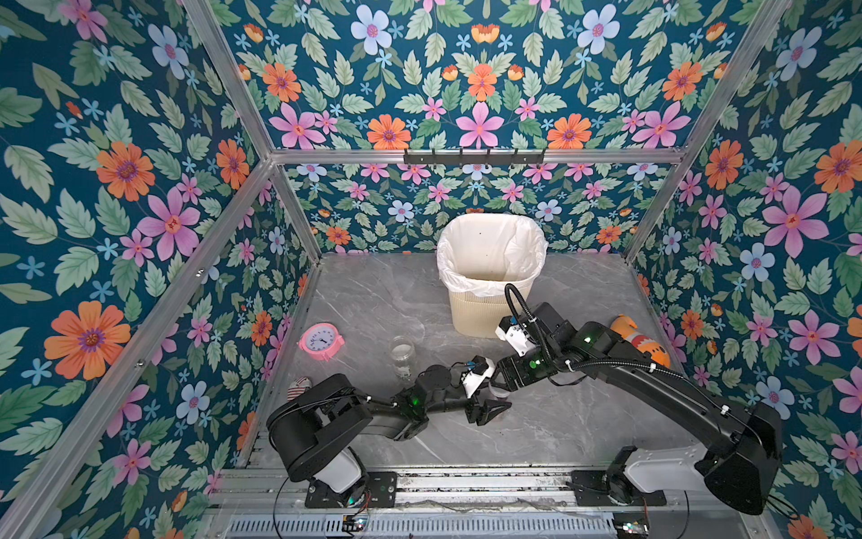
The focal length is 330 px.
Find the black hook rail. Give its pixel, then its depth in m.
(409, 158), 0.930 m
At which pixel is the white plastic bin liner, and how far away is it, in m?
(489, 254), 0.984 m
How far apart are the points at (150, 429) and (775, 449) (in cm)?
99.6
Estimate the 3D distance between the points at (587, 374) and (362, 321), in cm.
72.7
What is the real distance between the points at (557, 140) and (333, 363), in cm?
90.9
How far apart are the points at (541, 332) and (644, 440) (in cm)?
49.4
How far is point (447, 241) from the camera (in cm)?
84.4
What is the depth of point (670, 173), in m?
0.99
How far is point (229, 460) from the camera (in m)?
0.81
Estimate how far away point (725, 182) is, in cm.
83.1
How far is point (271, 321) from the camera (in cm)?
100.0
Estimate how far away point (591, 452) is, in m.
0.81
